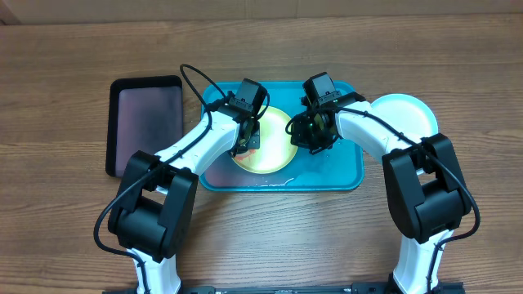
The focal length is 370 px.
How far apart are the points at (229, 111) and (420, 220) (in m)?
0.347
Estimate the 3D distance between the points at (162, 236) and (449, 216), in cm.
38.4
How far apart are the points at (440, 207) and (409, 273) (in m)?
0.181
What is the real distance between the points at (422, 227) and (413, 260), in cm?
12.1
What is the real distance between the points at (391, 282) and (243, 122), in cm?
41.2
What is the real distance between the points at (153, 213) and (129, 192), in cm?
4.1
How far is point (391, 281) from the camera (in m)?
0.707
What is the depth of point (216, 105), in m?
0.655
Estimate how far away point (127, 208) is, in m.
0.485
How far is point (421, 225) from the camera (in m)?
0.501
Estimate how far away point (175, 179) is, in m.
0.472
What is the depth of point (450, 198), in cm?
50.5
